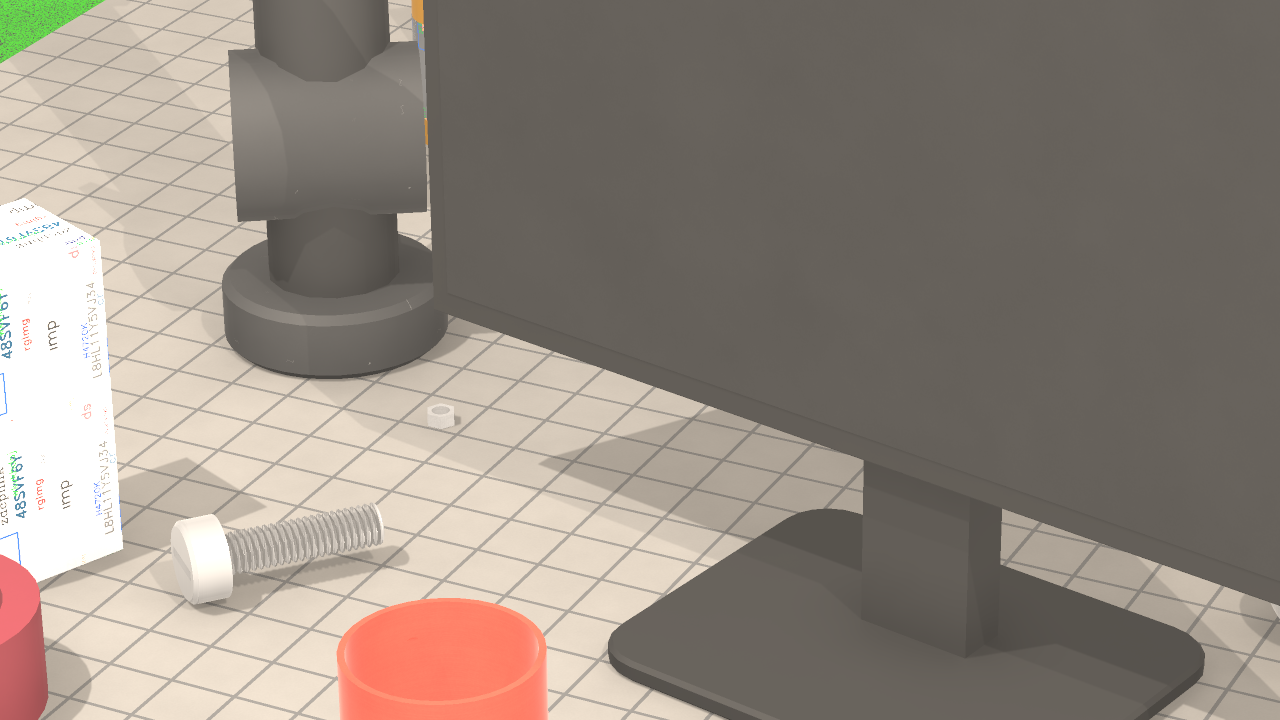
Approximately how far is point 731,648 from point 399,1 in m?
0.809

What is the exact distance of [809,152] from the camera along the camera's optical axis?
1698 mm

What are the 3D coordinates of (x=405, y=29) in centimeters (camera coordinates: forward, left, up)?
(243.8, 14.0, 19.7)

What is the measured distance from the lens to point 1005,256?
1.652 metres

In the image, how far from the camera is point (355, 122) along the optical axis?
6.504 ft

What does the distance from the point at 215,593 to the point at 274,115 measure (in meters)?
0.276

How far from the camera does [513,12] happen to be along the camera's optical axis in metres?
1.777

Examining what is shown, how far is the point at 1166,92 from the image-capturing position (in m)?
1.572

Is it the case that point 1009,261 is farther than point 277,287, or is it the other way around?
point 277,287

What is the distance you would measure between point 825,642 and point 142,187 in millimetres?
620

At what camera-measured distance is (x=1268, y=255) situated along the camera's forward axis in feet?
5.149

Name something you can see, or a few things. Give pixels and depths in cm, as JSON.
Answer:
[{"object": "bolt", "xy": [263, 546], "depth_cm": 182.8}]

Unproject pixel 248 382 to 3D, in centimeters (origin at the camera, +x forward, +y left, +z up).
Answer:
(202.4, 19.3, -1.1)

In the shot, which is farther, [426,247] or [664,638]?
[426,247]

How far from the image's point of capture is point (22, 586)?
174.7 cm

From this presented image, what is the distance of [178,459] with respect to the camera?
6.404 feet

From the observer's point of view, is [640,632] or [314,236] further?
[314,236]

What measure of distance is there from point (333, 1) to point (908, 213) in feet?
1.366
